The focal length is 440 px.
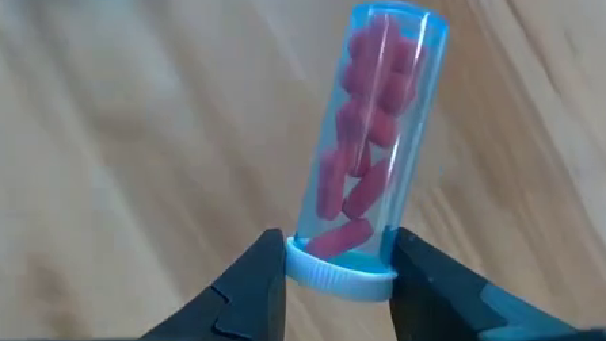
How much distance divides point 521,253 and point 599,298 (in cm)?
3.6

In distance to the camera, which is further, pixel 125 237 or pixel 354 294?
pixel 125 237

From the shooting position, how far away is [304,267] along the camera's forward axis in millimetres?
91

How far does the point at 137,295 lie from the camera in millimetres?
182

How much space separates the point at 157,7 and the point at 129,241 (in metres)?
0.097

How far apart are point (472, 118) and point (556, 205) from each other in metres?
0.048

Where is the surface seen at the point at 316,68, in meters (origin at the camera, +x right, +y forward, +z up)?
(0.005, 0.176, 0.041)

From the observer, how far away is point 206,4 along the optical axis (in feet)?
0.580

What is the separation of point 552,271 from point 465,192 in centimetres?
4.7

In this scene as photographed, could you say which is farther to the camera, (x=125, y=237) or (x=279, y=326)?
(x=125, y=237)

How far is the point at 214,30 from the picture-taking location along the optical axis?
0.581 feet

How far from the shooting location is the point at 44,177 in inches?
7.13

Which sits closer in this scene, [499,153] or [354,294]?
[354,294]

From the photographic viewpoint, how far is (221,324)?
61 mm

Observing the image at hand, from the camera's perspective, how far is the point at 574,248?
175mm

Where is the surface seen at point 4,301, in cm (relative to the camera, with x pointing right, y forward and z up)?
(-12.8, 18.4, -5.6)

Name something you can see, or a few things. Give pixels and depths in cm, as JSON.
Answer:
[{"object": "pink bottle", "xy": [376, 144], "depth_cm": 9.8}]

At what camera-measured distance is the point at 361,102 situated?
3.90 inches
